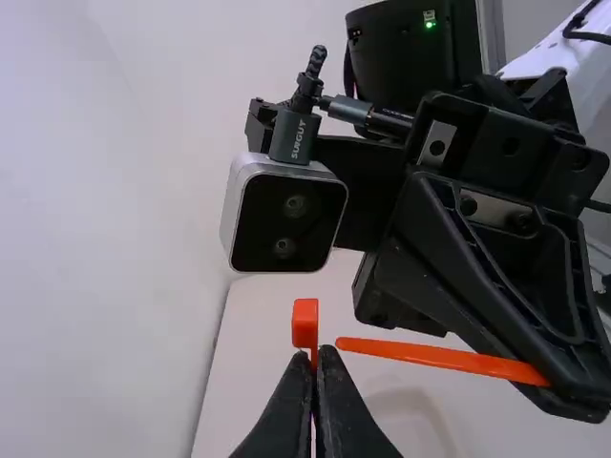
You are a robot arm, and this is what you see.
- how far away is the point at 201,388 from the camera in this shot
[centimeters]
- 73.2 centimeters
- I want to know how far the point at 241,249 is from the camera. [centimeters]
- 13.7 centimeters
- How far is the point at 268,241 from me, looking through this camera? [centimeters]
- 13.9 centimeters
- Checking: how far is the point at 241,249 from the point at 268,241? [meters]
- 0.011 meters
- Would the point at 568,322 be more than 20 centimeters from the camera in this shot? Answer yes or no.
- no
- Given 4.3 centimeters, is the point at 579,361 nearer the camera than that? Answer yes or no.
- no
